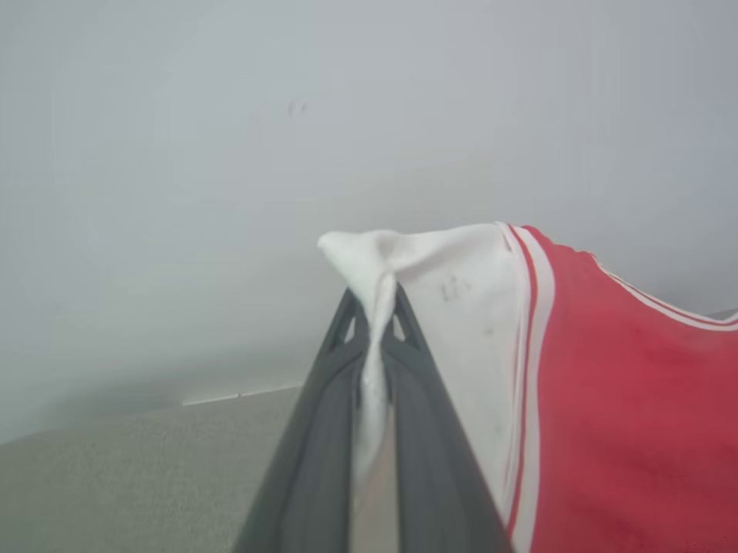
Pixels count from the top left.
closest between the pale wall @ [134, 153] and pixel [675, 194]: pale wall @ [134, 153]
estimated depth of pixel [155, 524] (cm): 30
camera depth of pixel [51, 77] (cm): 33
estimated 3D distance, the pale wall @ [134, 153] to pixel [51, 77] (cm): 9
